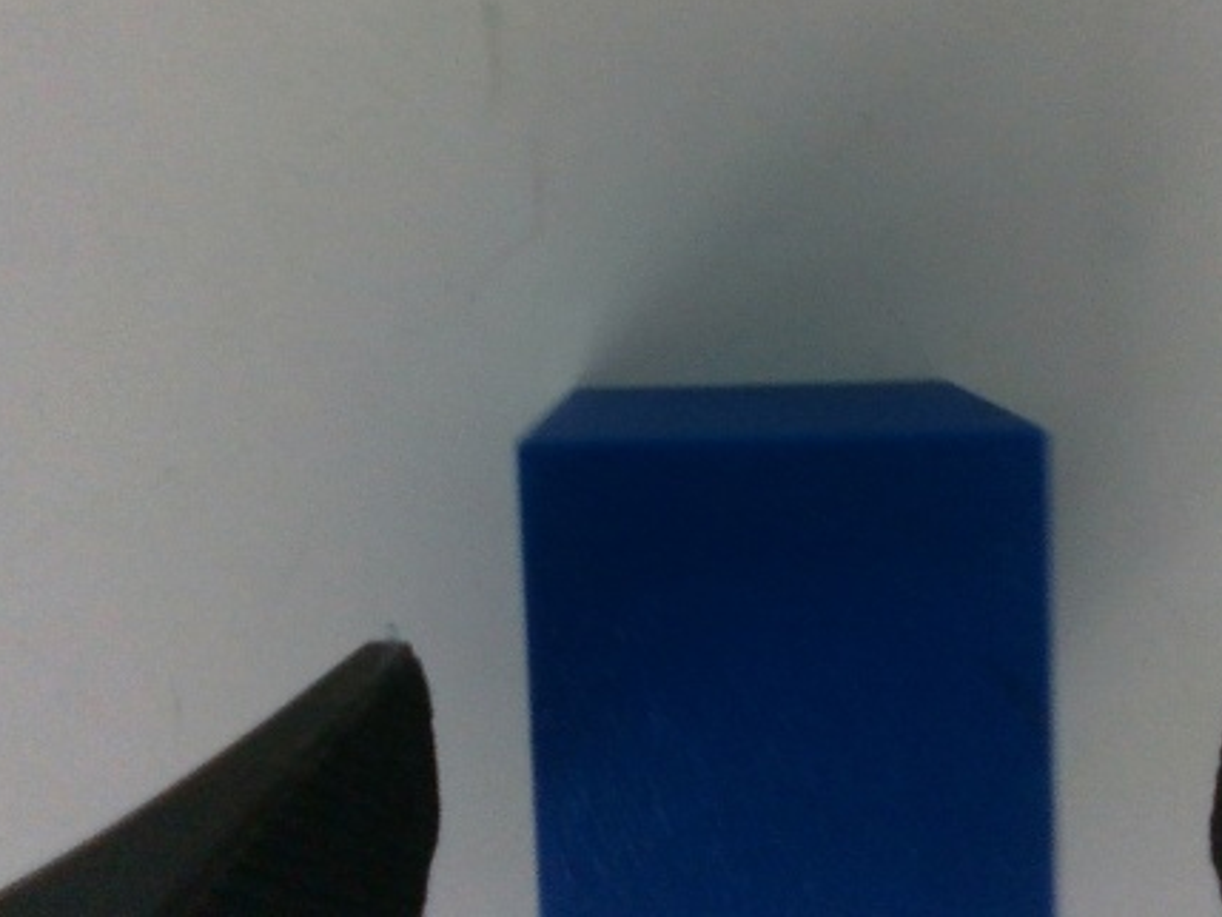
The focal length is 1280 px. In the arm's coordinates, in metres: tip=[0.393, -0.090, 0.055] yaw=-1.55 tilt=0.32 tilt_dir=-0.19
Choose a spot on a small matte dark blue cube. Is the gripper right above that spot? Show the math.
Small matte dark blue cube: at (787, 647)
Spot straight below the gripper: (818, 758)
Error right in the image ≈ -0.004 m
Error up in the image ≈ 0.011 m
Image right, in the arm's axes = (cos(yaw), sin(yaw)) = (cos(-1.55), sin(-1.55)) = (0.021, -1.000)
Image up, in the arm's axes = (-sin(yaw), cos(yaw)) = (1.000, 0.021)
Move = error right × image right + error up × image up = -0.004 × (0.021, -1.000) + 0.011 × (1.000, 0.021) = (0.011, 0.004) m
Goal = tip + move = (0.393, -0.090) + (0.011, 0.004) = (0.404, -0.086) m
Distance to move = √(0.011² + 0.004²) = 0.012 m
Lined up (within 0.02 m)? 0.012 < 0.02, so yes
